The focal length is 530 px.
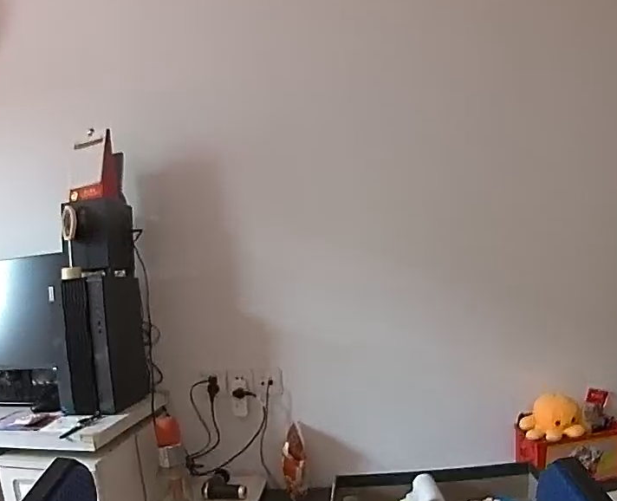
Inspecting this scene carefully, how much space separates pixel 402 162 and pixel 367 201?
166 mm

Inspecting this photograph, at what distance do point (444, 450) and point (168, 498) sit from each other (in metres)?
0.84

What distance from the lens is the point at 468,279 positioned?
1.57 m

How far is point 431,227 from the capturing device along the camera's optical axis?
62.91 inches

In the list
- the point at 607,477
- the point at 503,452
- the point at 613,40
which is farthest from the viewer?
the point at 613,40

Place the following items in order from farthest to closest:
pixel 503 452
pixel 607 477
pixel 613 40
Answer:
pixel 613 40, pixel 503 452, pixel 607 477

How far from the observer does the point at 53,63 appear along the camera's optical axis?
1748mm

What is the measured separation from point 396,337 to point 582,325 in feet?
2.02

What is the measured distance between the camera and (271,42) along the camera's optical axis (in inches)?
66.73

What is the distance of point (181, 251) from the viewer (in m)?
1.63

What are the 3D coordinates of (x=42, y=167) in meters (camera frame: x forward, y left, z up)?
(1.703, 0.932, 0.309)

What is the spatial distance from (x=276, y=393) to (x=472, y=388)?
1.978 ft

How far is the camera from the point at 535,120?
1619 millimetres

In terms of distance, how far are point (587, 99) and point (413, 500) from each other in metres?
1.55

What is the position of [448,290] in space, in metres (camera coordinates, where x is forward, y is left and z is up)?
(1.575, -0.422, -0.117)

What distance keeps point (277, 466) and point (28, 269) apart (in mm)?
993

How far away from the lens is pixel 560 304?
5.087ft

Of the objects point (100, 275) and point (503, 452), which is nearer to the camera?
point (100, 275)

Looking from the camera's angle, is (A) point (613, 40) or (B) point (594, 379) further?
(A) point (613, 40)

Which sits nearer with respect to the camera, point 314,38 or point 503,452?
point 503,452

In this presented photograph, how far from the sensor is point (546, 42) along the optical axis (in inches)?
64.81

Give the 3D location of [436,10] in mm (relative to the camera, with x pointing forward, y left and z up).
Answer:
(1677, -433, 834)

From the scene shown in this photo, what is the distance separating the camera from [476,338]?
155.5 cm
